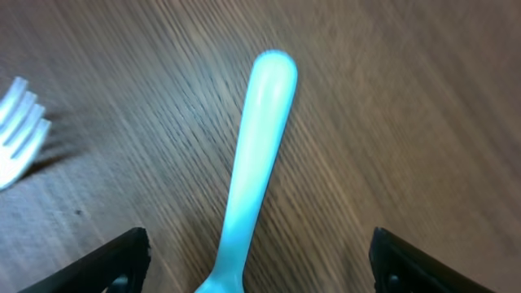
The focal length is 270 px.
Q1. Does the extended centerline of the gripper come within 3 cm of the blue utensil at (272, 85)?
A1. no

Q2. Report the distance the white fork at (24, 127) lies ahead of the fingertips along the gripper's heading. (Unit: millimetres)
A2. 37 mm

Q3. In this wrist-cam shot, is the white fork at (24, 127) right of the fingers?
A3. no

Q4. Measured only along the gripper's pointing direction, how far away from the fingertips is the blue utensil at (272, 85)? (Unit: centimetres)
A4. 5.5 cm

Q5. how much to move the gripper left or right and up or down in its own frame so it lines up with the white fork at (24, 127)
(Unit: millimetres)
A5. left by 104 mm, up by 29 mm

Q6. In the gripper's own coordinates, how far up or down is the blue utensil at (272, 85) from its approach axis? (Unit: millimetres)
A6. up by 43 mm

